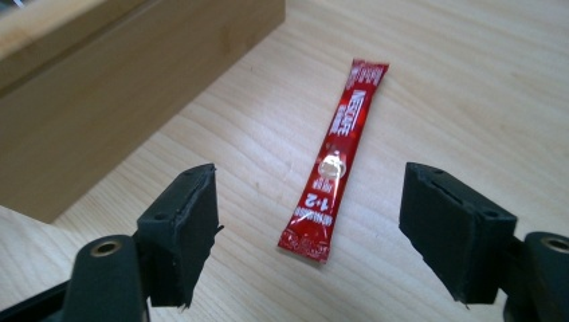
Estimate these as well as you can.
- Camera distance of the point at (510, 51)? Tell me briefly.
- 235 mm or so.
- Camera distance of the sachet @ (334, 160)? Tell me briefly.
- 175 mm or so.
- Camera distance of the box @ (128, 86)? Tell me briefly.
- 162 mm or so.
- Camera distance of the point at (363, 299)? Tell me briefly.
- 148 mm or so.
- Camera distance of the point at (553, 99)? Tell me briefly.
- 210 mm or so.
- Camera distance of the point at (354, 230)? Tell me briefly.
- 166 mm or so.
- how far the point at (363, 299) from the box @ (128, 86)
Answer in a sentence.
- They're about 171 mm apart.
